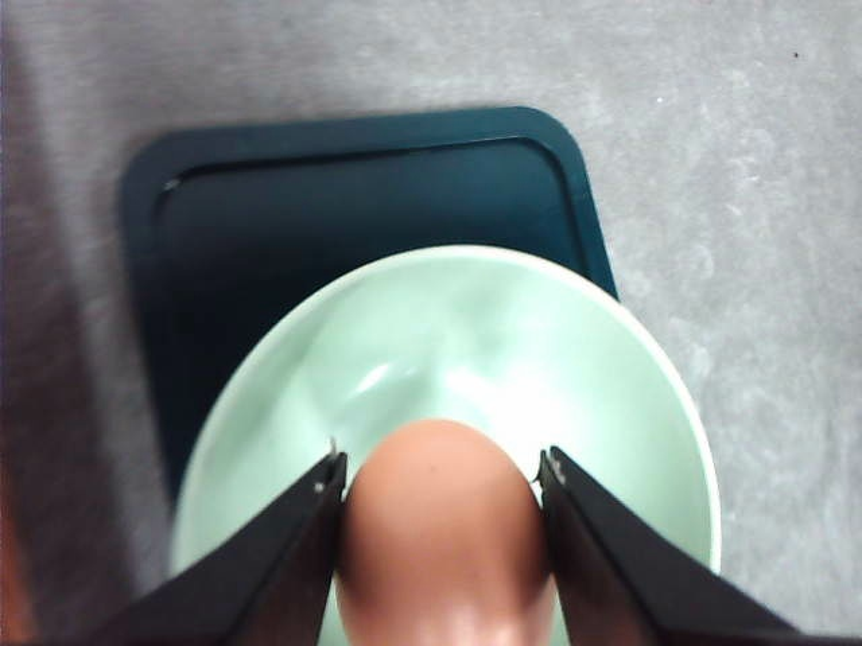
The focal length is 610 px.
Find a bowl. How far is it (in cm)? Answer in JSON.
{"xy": [492, 339], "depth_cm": 19.5}
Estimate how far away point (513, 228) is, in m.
0.231
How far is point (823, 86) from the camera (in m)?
0.306
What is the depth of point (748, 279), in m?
0.270
